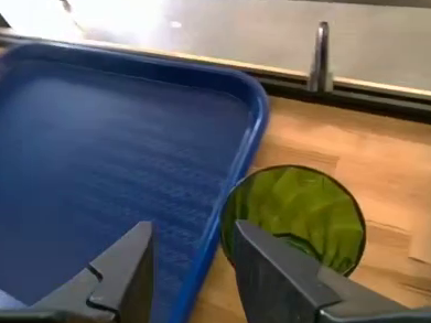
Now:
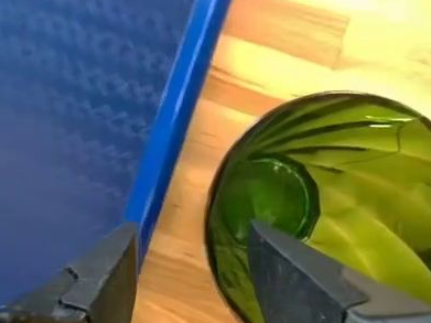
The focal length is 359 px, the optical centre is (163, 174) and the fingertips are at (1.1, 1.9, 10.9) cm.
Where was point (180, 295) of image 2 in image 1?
out of view
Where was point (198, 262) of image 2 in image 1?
[237, 311]
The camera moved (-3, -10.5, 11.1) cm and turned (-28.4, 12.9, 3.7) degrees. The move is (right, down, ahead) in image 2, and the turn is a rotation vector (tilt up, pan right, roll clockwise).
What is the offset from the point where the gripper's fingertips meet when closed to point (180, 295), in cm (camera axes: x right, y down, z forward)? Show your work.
In image 1: out of view, so can't triangulate
Estimated depth ≈ 23.2 cm
Right of the camera = (x - centre x) * depth / focal length = (180 - 163) * 23.2 / 359 = 1.1 cm
Down from the camera = (y - centre y) * depth / focal length = (295 - 174) * 23.2 / 359 = 7.8 cm
Offset = (right, down, depth) - fingertips = (1.1, 7.8, 23.2) - (1.1, 1.9, 10.9) = (0.0, 5.9, 12.3) cm
Would the fingertips close on that exact spot? no
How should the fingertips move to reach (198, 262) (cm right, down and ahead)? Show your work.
In image 1: (237, 311)
Lens distortion: small
Without the rotation = (237, 311) rotated by (28.4, -12.9, -3.7) degrees = (154, 123)
Parallax in y = 123 - 262 = -139 px
Pixels from centre = 123 - 174 = -51 px
Depth = (focal length * move down - pixels from centre * move ahead) / parallax = (359 * (-10.5) - (-51) * 11.1) / (-139) = (-3769.5 - (-566.1)) / (-139) = -3203.4 / (-139) = 23.0 cm
Right of the camera = (x - centre x) * depth / focal length = (198 - 163) * 23.0 / 359 = 2.2 cm
Down from the camera = (y - centre y) * depth / focal length = (262 - 174) * 23.0 / 359 = 5.6 cm
Offset = (right, down, depth) - fingertips = (2.2, 5.6, 23.0) - (1.1, 1.9, 10.9) = (1.1, 3.7, 12.1) cm
Would the fingertips close on that exact spot? no
